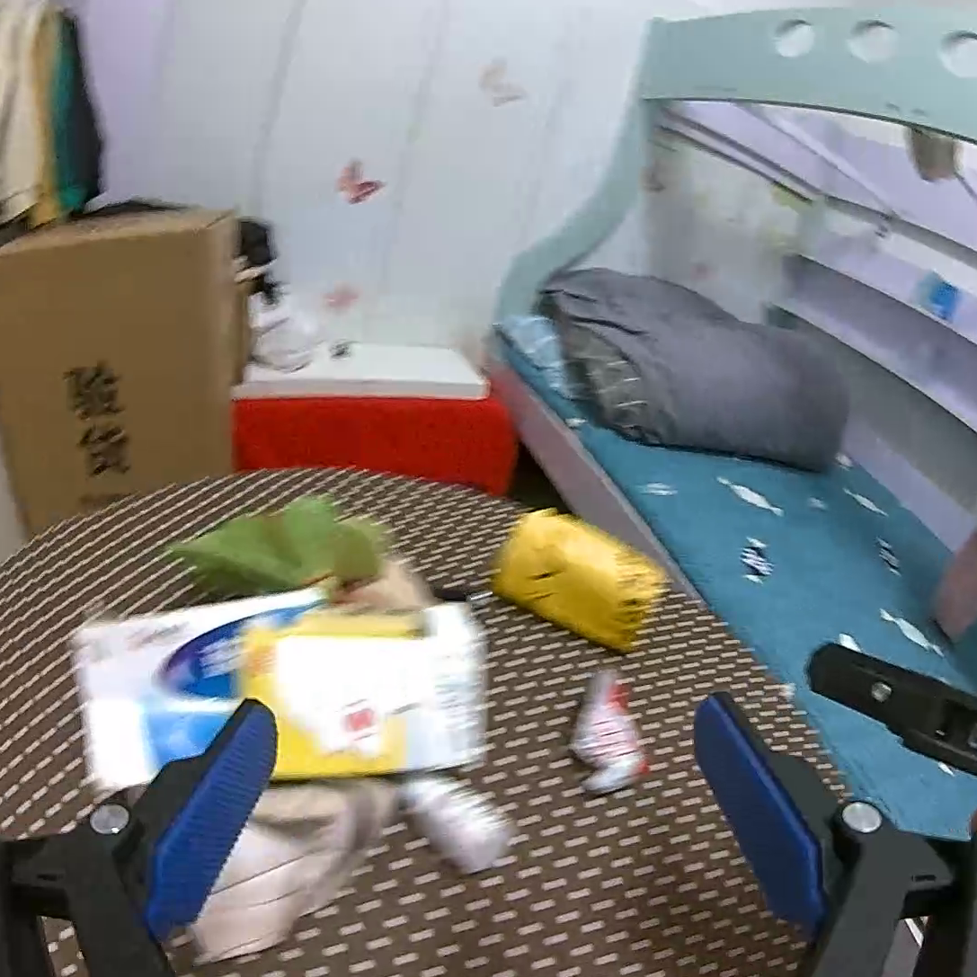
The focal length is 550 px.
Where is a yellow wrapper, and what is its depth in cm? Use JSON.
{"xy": [560, 568], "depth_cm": 31.0}
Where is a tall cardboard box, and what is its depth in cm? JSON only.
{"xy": [106, 321], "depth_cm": 68.7}
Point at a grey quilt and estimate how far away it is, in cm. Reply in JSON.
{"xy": [665, 365], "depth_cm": 120.3}
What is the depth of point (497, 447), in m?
1.53
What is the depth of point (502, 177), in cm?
134.6
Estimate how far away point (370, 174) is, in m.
1.24
